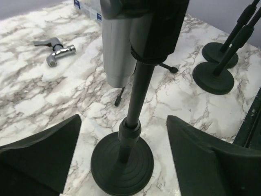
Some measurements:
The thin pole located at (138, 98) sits 1.3 inches from the gripper's fingertips.
